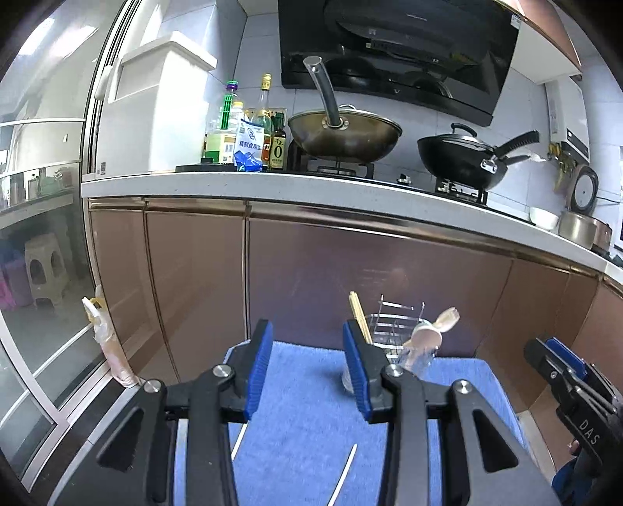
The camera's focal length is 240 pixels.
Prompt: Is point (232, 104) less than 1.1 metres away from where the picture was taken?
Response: yes

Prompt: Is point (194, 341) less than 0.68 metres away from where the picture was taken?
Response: yes

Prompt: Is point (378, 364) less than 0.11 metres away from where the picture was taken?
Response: yes

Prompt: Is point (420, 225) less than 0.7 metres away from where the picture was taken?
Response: yes

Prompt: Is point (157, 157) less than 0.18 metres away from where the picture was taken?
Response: no

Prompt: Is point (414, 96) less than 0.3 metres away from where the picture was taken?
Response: no

